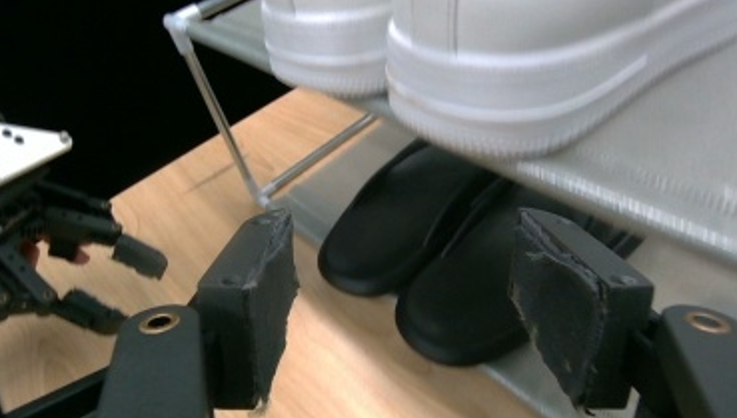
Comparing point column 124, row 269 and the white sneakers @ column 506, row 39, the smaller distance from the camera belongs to the white sneakers @ column 506, row 39.
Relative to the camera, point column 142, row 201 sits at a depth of 507 millimeters.
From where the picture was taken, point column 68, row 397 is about 63 millimeters away.
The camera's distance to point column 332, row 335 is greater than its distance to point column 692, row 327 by 282 millimeters.
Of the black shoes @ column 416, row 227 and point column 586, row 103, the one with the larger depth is the black shoes @ column 416, row 227.
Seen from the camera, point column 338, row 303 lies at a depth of 365 millimeters.
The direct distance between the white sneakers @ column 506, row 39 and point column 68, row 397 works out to 138 millimeters.
